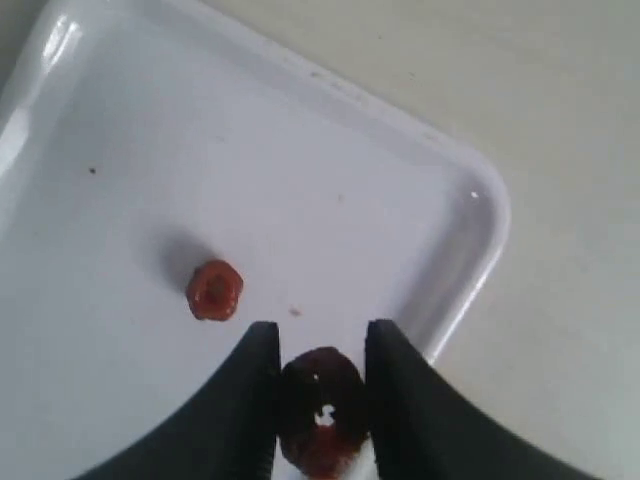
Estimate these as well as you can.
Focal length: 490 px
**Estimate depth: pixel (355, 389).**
About 11.3 centimeters.

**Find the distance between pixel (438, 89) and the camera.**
About 19.3 centimeters.

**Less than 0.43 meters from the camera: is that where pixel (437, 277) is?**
Yes.

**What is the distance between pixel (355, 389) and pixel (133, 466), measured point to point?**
About 6.0 centimeters.

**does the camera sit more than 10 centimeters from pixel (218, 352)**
Yes.

